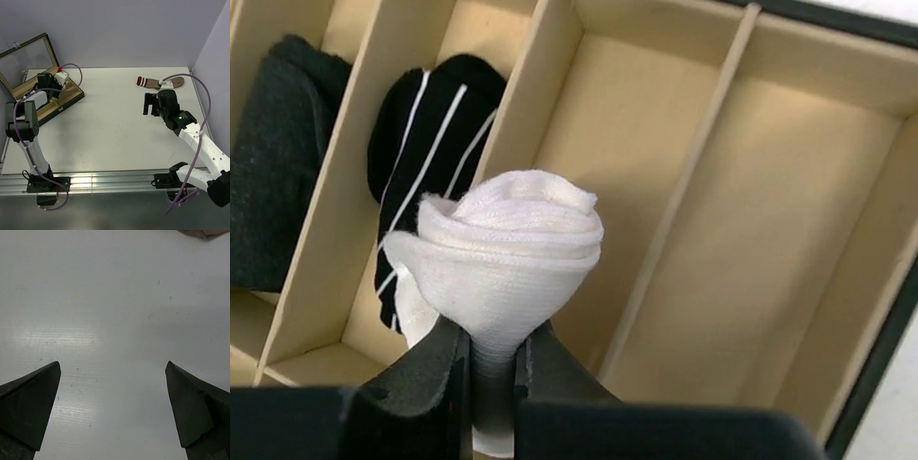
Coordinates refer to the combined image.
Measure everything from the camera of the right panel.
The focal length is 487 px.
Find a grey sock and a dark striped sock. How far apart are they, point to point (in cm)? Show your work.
Grey sock: pixel (266, 172), depth ~ 18.2 cm
Dark striped sock: pixel (421, 134), depth ~ 16.8 cm
Gap across the image ~ 6.2 cm
Depth gap = 18.2 - 16.8 = 1.4 cm
Straight-line distance = sqrt(gap across the image**2 + depth gap**2) = sqrt(6.2**2 + 1.4**2) = 6.4 cm
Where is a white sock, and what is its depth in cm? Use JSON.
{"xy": [501, 246], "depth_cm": 10.5}
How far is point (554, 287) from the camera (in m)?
0.11
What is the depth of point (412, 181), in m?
0.17
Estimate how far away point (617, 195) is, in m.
0.18
